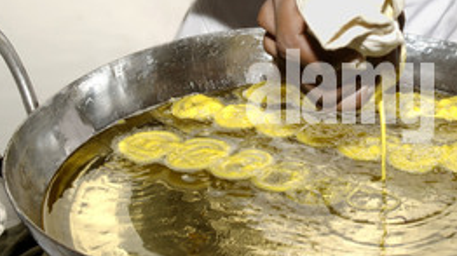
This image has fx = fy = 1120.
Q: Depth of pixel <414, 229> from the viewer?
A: Around 98.0 cm
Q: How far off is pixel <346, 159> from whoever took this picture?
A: Around 110.1 cm
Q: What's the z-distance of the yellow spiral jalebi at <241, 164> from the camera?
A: Around 108.4 cm
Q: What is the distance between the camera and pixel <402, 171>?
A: Around 108.2 cm
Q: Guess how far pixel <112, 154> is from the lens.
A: Around 110.6 cm
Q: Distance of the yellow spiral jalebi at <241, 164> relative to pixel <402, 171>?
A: Around 15.5 cm
